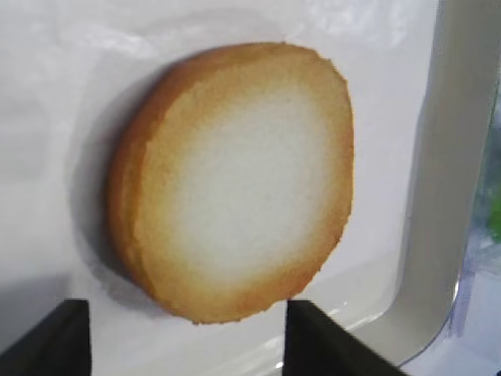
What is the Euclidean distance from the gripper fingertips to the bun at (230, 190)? about 2.2 in
